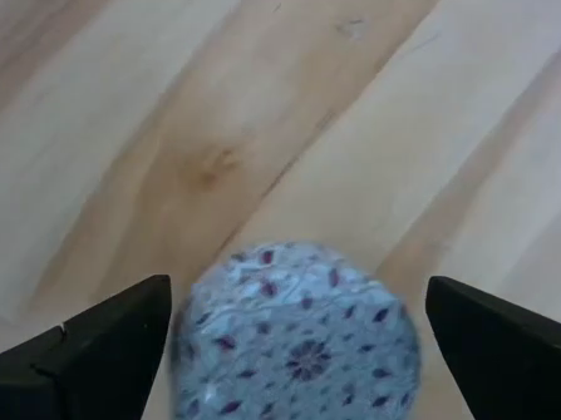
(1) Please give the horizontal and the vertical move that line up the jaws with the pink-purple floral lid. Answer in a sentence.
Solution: Along its own axes, the gripper should go toward the pink-purple floral lid by 0.003 metres to the left and 0.004 metres down.
